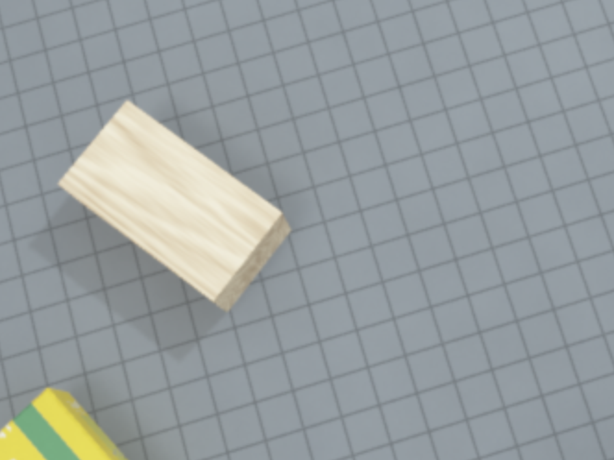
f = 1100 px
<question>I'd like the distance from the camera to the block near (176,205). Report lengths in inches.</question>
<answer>13.0 inches</answer>
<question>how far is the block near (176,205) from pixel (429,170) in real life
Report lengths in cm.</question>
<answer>8.0 centimetres</answer>
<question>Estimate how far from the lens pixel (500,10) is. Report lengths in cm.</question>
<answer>35.7 centimetres</answer>
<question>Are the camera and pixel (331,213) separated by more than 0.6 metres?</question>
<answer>no</answer>
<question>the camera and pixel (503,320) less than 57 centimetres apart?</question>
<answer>yes</answer>
